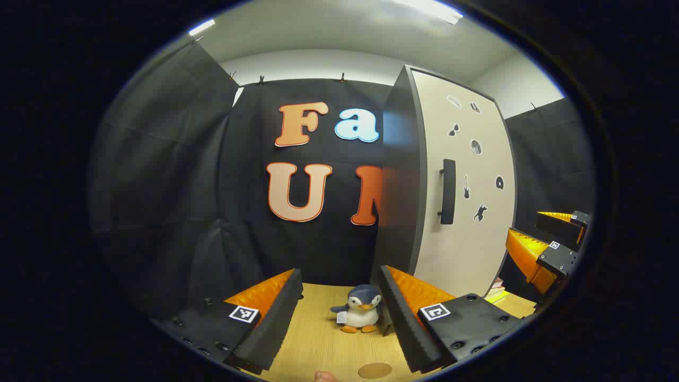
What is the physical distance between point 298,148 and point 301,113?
0.244 meters

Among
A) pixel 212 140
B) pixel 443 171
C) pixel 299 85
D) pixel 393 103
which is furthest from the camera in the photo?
pixel 299 85

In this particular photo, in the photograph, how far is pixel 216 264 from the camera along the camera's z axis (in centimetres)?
66.7

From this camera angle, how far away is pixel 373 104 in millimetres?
867

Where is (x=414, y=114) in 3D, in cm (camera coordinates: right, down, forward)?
(19.6, -22.7, 35.9)

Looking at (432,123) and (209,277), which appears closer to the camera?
(432,123)

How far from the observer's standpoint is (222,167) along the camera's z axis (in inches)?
29.86

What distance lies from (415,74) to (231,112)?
98.7 cm

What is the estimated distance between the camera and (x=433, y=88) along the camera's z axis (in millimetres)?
347

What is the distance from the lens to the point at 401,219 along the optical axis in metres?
0.425

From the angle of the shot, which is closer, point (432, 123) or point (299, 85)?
point (432, 123)

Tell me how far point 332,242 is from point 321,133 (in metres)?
0.618

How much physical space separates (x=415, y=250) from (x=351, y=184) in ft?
1.691

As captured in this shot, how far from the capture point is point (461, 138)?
340 millimetres

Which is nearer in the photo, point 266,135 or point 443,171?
point 443,171

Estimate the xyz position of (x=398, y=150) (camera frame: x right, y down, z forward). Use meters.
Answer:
(0.193, -0.149, 0.494)

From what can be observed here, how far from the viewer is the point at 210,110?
594 mm

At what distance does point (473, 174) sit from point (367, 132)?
62.0 centimetres

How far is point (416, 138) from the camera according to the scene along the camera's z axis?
0.358 m

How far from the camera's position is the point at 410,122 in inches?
15.34

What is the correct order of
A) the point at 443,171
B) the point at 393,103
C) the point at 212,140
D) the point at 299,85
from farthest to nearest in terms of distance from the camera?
the point at 299,85
the point at 212,140
the point at 393,103
the point at 443,171

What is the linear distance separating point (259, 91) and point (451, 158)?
1107 mm

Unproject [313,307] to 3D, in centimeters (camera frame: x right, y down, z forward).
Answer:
(-9.7, 53.3, 54.0)
